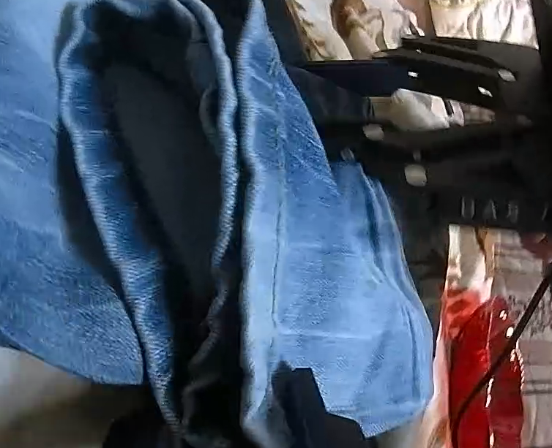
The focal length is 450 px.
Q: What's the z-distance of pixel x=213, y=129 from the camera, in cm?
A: about 11.1 cm
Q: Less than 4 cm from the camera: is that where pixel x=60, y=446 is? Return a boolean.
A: false
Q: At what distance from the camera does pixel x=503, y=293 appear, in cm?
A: about 54.2 cm
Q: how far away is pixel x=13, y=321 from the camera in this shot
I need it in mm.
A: about 82 mm
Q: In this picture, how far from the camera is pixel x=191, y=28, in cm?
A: about 11.5 cm
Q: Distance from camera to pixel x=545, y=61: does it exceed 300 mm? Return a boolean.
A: false
